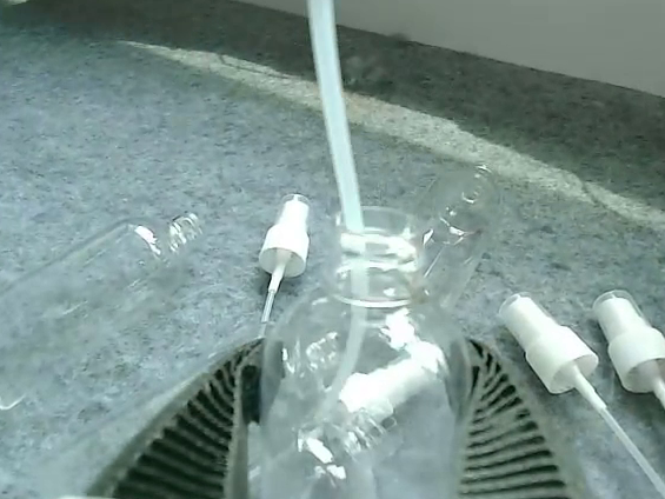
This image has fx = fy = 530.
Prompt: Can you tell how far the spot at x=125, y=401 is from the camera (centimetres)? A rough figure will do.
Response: 22 cm.

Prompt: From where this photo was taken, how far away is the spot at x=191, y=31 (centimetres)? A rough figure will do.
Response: 49 cm.

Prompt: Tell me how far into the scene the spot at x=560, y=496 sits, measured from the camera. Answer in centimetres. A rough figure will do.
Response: 7 cm.

